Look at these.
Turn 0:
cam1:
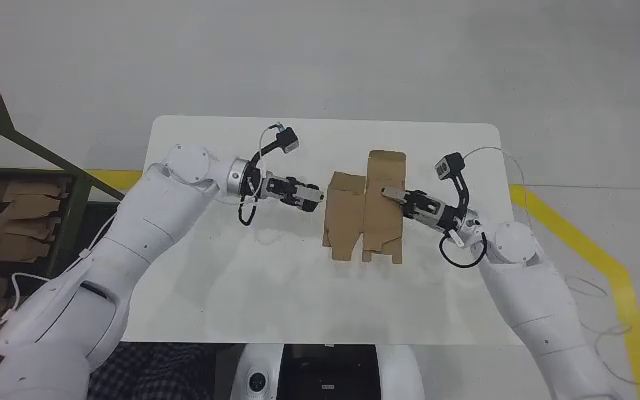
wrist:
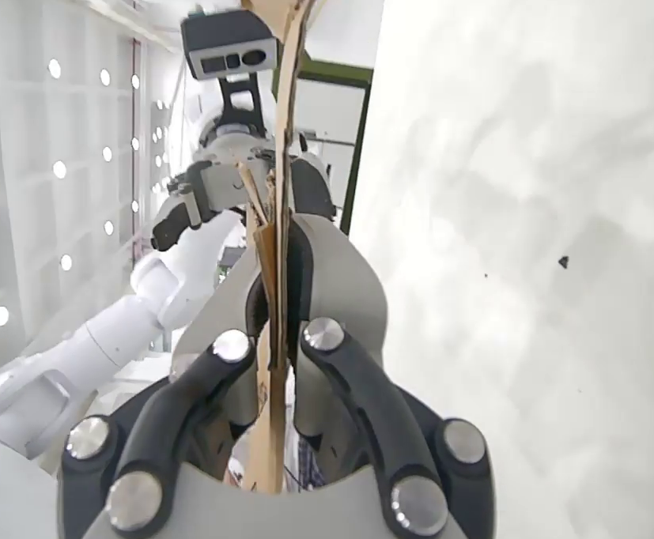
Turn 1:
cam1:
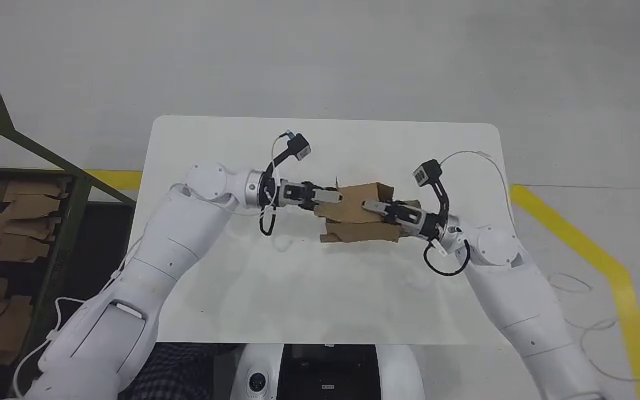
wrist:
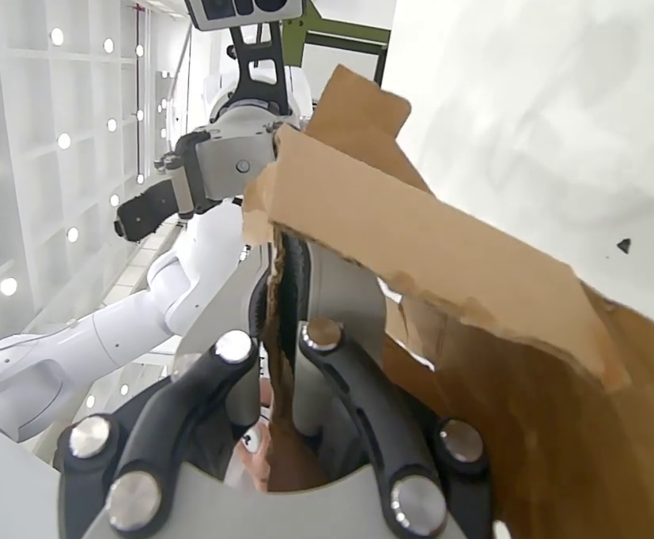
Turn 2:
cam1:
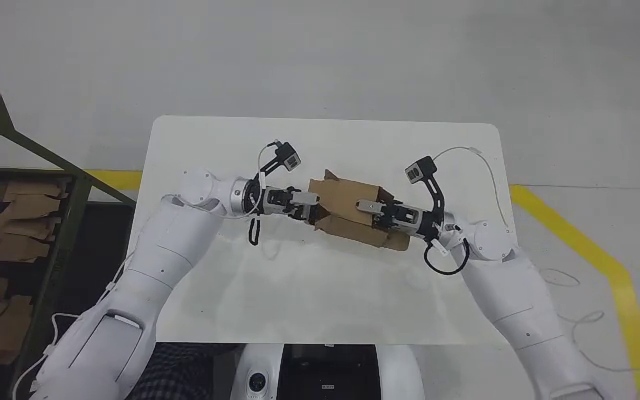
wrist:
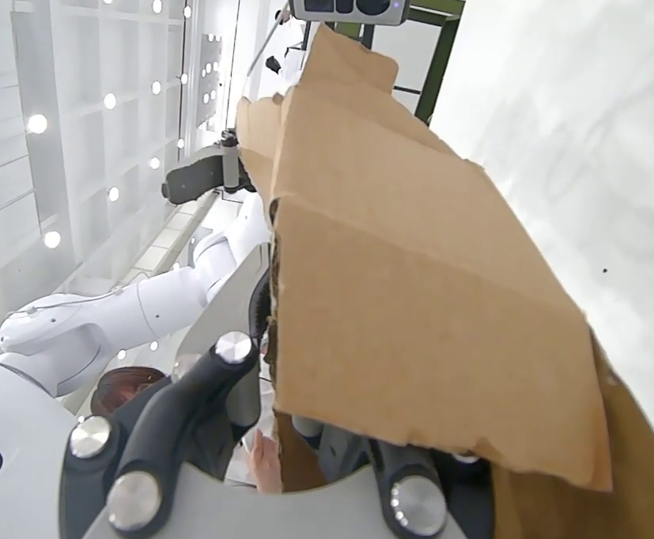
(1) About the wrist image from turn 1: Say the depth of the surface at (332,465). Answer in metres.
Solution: 0.087 m
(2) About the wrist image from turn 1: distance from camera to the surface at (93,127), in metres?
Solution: 5.194 m
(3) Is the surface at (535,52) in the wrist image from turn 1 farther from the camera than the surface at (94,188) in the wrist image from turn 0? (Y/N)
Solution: N
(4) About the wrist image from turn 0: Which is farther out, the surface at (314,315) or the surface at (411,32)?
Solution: the surface at (411,32)
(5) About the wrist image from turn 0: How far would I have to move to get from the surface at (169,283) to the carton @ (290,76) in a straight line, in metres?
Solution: 0.457 m
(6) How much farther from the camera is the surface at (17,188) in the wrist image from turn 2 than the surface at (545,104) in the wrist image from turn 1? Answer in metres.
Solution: 3.412 m
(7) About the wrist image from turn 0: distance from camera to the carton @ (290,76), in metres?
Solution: 0.098 m
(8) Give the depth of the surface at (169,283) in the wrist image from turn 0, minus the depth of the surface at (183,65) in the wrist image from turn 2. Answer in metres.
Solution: -5.696 m
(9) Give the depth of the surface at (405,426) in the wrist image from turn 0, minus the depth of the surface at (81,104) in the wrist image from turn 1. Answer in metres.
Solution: -4.779 m
